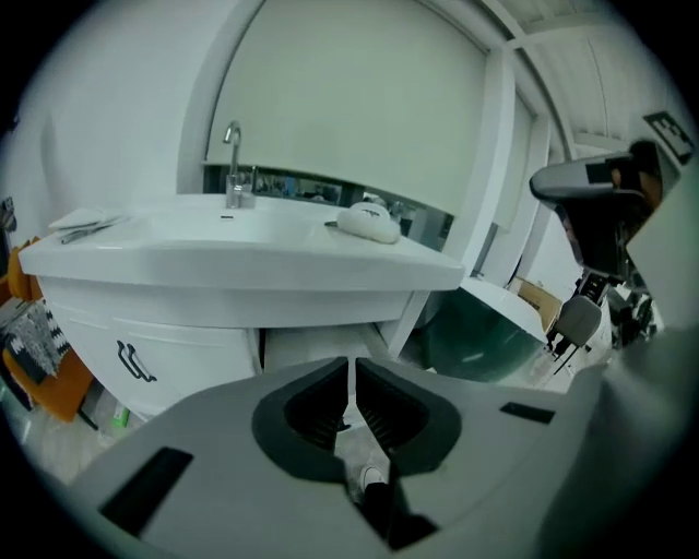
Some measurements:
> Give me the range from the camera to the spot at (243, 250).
13.6 centimetres
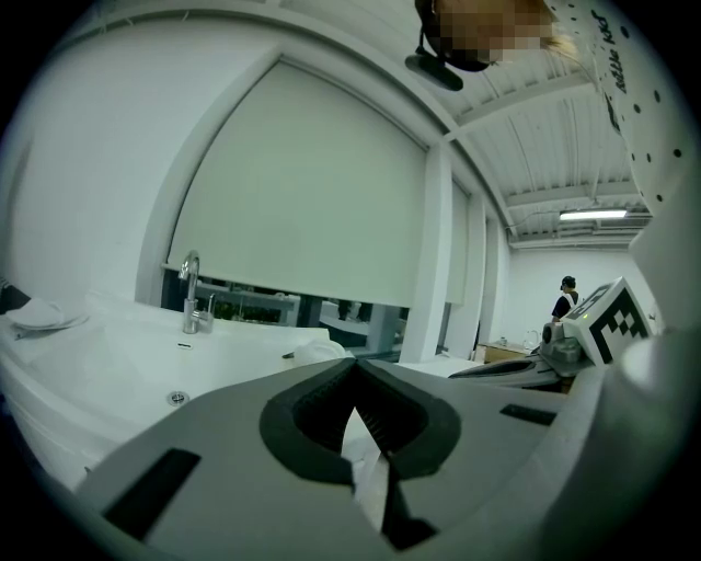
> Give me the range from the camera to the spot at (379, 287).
108.1 centimetres
